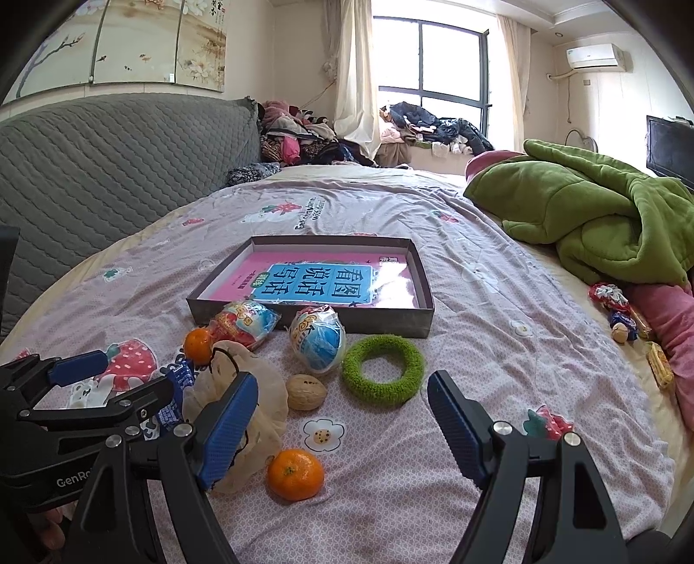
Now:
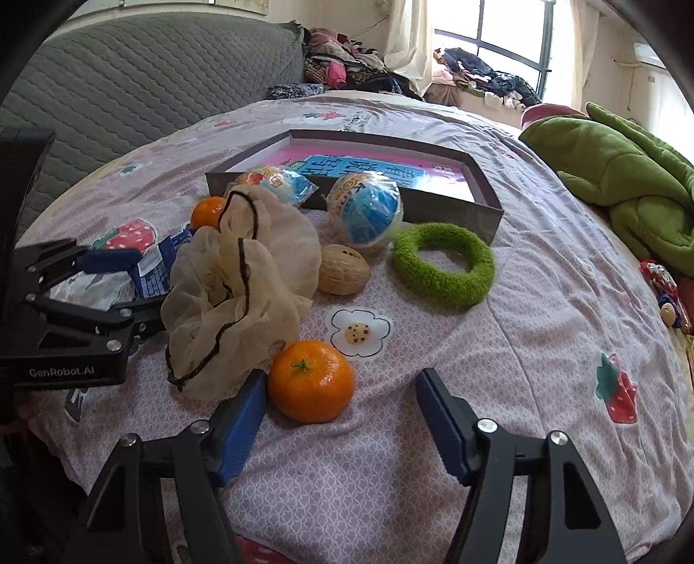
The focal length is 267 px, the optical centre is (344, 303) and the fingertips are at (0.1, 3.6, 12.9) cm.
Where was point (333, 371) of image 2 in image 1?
[309, 469]
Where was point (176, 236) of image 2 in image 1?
[178, 371]
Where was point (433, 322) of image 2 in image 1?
[376, 419]
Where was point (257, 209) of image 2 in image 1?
[237, 362]
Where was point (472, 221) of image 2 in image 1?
[409, 322]
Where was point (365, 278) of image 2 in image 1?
[323, 397]
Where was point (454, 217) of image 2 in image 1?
[393, 322]
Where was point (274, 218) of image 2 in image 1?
[250, 369]
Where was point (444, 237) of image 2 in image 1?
[383, 347]
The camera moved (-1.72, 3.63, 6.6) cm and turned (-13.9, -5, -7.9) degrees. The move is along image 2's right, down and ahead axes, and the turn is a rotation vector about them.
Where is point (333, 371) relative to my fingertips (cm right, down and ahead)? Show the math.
In image 1: (309, 469)
Lens distortion: too large to triangulate
Estimated depth ≈ 10.5 cm
Right of the camera = (x − centre x) × depth / focal length = (333 − 344) × 10.5 / 267 = -0.4 cm
Down from the camera = (y − centre y) × depth / focal length = (371 − 303) × 10.5 / 267 = 2.7 cm
From the fingertips = (right, down, depth) − fingertips = (-0.4, 2.7, 10.5) − (0.1, 3.6, 12.9) = (-0.5, -0.9, -2.4) cm
If I closed now, would that point be between the fingertips? maybe
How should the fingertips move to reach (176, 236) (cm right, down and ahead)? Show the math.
In image 1: (178, 371)
Lens distortion: too large to triangulate
Estimated depth ≈ 15.8 cm
Right of the camera ≈ -11.9 cm
Down from the camera ≈ -4.8 cm
From the fingertips = (right, down, depth) − fingertips = (-11.9, -4.8, 15.8) − (0.1, 3.6, 12.9) = (-12.0, -8.4, 2.9) cm
If I closed now, would that point be between the fingertips? no
